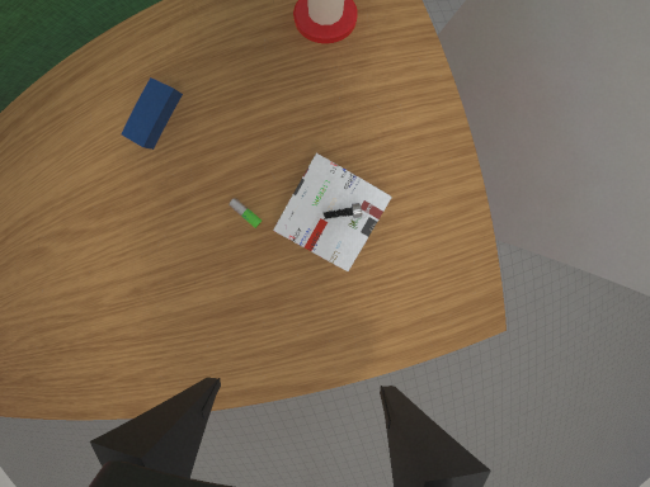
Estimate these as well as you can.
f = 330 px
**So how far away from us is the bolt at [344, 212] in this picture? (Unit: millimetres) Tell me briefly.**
395 millimetres from the camera.

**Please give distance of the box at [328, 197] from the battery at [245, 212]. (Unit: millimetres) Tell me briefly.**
roughly 113 millimetres

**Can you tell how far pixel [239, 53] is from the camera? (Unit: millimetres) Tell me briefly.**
Estimated at 401 millimetres.

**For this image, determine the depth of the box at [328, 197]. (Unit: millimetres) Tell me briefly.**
Around 405 millimetres.

